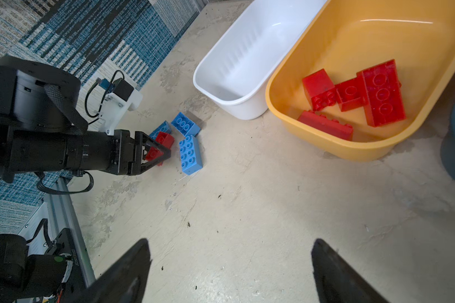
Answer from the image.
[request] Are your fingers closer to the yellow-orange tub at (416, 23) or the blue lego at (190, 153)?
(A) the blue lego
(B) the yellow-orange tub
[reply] A
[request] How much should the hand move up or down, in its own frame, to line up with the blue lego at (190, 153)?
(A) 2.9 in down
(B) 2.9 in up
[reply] A
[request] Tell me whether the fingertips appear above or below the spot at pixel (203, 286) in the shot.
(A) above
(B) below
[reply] A
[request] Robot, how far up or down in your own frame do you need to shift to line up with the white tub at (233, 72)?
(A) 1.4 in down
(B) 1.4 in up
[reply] B
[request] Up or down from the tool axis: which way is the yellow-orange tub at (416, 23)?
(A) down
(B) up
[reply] B
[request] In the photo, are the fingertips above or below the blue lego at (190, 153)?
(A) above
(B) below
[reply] B
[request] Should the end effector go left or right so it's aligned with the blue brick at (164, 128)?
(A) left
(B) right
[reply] A
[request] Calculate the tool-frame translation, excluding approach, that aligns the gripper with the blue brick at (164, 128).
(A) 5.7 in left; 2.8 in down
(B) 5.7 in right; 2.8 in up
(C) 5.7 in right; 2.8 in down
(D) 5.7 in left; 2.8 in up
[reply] A
